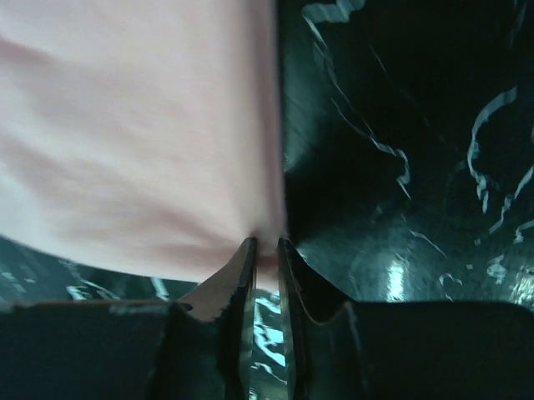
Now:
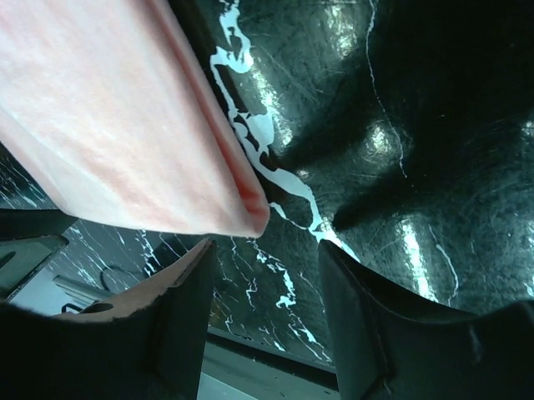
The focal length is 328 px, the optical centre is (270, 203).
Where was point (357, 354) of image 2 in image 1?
on the gripper
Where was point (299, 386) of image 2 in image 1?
out of view
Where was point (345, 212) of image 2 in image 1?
moved
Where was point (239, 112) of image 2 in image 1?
[261, 323]
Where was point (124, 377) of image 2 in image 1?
on the gripper
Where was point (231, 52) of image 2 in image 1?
[272, 302]
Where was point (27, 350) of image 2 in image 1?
on the gripper
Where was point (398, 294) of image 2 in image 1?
on the gripper
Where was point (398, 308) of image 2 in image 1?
on the gripper
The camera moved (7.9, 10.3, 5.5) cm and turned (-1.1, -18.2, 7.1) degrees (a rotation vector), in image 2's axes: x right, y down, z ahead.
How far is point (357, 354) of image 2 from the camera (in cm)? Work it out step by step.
Same point in image 1: it moves with the camera, so can't triangulate
Estimated depth ≈ 8.6 cm
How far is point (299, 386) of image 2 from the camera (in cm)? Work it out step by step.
Same point in image 1: out of view, so can't triangulate
Estimated depth ≈ 31.6 cm
